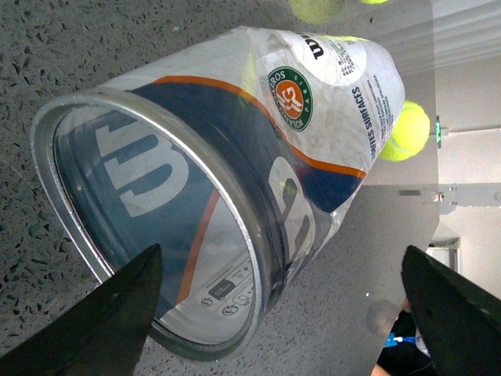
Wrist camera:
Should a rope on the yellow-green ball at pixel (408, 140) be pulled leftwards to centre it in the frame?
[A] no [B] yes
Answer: B
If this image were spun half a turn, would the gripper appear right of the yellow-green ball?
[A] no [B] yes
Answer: B
